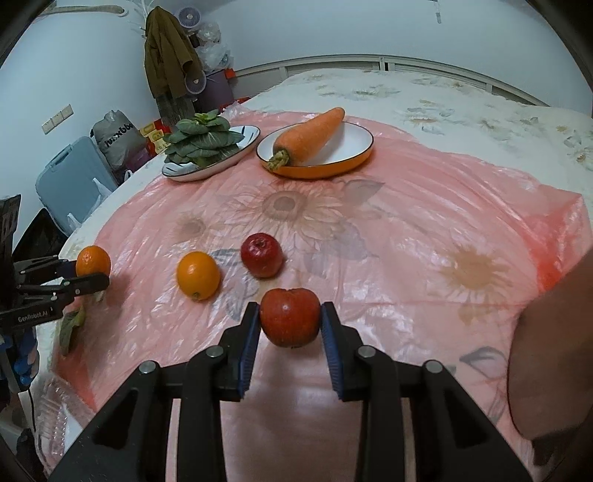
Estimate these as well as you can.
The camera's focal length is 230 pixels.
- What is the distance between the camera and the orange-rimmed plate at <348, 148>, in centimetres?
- About 28.9 centimetres.
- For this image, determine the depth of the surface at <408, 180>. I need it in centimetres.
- About 22.9 centimetres.
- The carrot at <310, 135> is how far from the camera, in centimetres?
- About 27.1 centimetres.
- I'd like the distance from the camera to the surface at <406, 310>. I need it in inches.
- About 5.6 inches.
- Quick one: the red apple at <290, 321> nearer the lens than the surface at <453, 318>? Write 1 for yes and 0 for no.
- 1
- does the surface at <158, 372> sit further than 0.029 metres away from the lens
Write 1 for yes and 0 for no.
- 1
